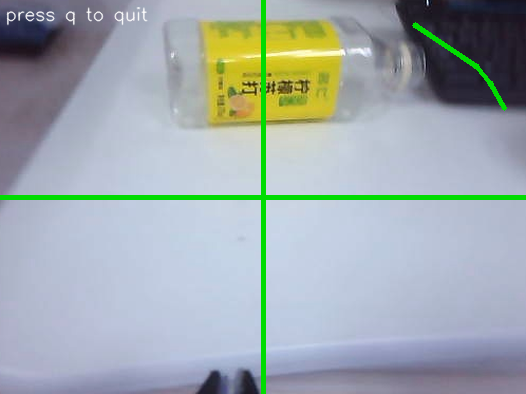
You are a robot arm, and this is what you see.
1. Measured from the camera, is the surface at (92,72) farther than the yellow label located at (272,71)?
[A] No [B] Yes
B
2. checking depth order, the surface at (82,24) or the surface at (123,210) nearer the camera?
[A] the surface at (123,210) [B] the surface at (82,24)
A
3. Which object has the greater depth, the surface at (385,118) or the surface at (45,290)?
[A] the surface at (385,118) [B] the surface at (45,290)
A
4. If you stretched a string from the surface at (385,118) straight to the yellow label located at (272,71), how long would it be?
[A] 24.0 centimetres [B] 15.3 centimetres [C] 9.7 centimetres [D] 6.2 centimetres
C
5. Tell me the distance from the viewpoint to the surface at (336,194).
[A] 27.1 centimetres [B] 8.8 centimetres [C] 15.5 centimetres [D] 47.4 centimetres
A
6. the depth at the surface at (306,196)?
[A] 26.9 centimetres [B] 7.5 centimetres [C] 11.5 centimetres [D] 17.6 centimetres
A
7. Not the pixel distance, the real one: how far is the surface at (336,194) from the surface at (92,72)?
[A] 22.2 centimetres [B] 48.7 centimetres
A
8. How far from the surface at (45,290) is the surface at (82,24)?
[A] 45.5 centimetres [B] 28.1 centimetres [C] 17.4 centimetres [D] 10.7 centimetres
A
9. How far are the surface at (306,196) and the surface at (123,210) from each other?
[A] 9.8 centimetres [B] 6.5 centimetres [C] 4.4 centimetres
A
